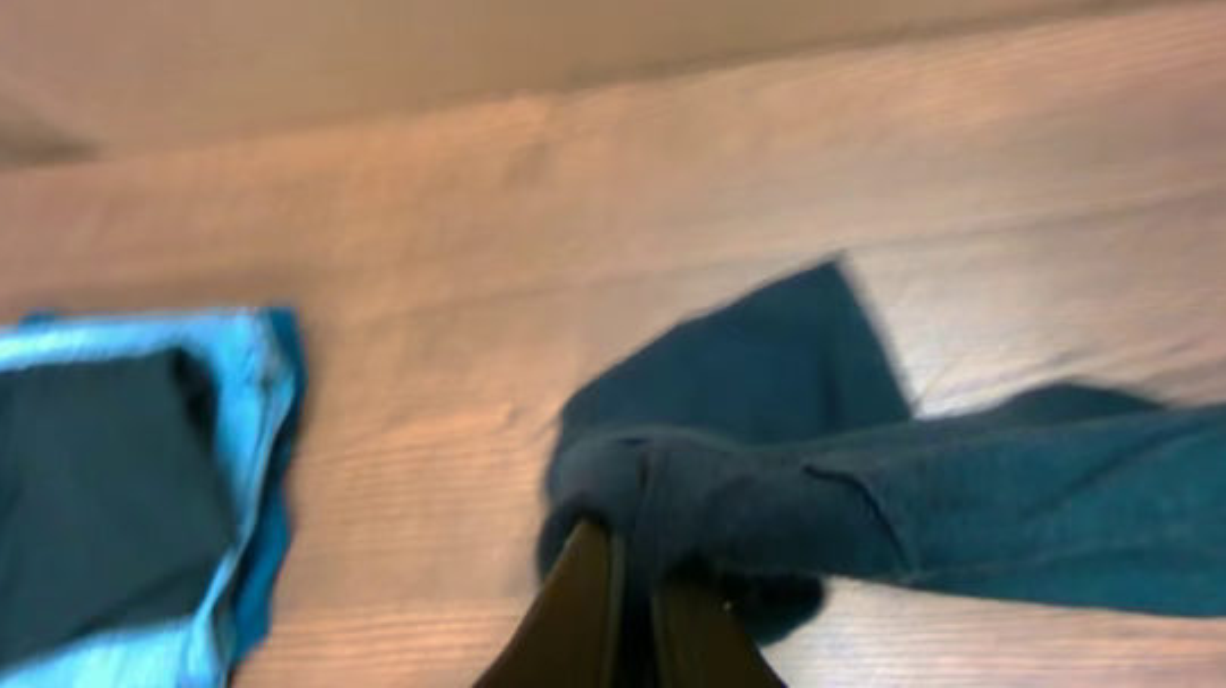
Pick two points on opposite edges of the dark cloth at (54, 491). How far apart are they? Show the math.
Real size ≈ 14.8 cm
Edges: (35, 370), (77, 637)
Size in pixels = √((77 − 35)² + (637 − 370)²) = 270 px
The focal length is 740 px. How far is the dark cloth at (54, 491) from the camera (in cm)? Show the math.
Distance = focal length × real size / size in pixels = 740 × 14.8 / 270 = 40.6 cm
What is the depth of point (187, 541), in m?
0.392
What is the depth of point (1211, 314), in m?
0.463
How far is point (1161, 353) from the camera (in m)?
0.458
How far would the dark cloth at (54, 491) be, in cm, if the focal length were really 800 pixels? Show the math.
Distance = focal length × real size / size in pixels = 800 × 14.8 / 270 = 43.9 cm
